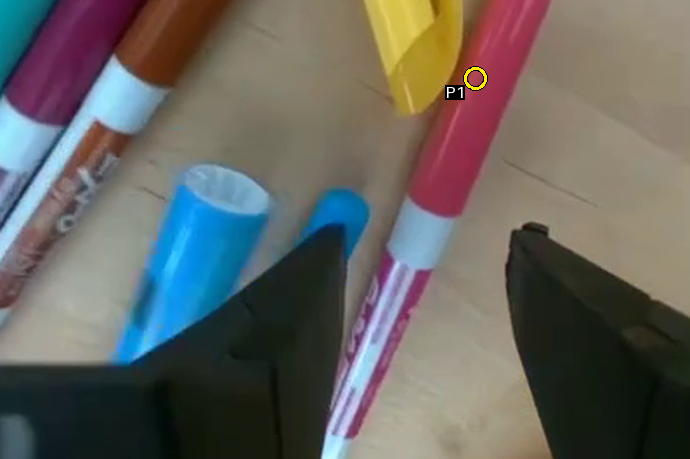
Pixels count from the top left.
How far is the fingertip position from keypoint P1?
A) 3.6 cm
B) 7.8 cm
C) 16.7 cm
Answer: A) 3.6 cm
